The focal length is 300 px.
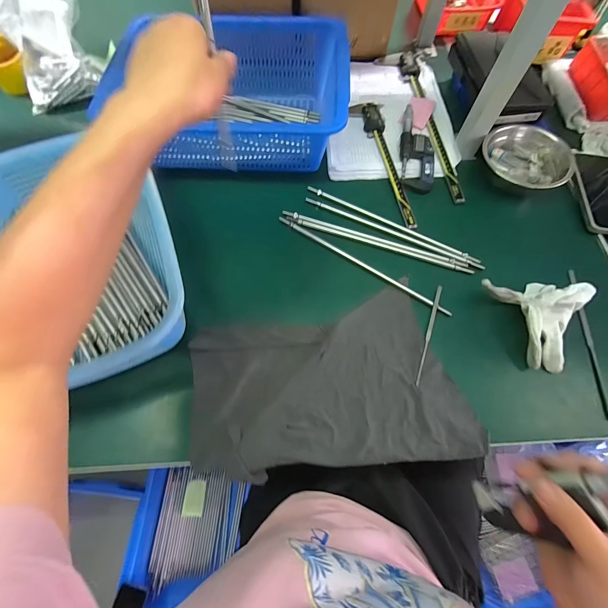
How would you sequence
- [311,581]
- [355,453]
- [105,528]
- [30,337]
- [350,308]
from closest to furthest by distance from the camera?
[30,337]
[311,581]
[355,453]
[350,308]
[105,528]

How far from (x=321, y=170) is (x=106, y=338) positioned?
0.397m

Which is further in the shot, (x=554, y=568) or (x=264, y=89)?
(x=264, y=89)

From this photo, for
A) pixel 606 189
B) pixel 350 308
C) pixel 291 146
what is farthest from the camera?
pixel 606 189

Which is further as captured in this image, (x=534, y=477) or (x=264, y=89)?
(x=264, y=89)

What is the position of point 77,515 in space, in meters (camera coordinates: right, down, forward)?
(-0.547, 0.510, 0.723)

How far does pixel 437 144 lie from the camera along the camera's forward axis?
0.504m

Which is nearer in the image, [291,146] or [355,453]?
[355,453]

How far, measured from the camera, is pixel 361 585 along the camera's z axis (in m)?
0.218

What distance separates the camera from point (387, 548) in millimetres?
349

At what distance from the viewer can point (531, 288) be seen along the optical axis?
1.309ft

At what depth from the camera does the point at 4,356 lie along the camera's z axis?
17.0 cm

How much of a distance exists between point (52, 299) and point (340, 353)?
0.284m

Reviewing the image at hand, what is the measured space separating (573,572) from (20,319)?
0.392 meters

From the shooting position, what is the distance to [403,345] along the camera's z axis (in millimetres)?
379

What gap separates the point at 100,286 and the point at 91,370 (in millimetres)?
127

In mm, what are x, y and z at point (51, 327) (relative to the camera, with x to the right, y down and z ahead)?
(-156, 15, 186)

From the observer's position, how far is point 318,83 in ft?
1.751

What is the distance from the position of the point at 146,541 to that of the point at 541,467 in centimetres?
98.3

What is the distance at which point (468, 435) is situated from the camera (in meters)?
0.337

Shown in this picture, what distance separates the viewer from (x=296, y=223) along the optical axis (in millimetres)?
453

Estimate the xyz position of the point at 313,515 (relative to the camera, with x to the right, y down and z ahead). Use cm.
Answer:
(1.2, 27.2, 38.6)

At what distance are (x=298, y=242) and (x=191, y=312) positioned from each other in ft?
0.579
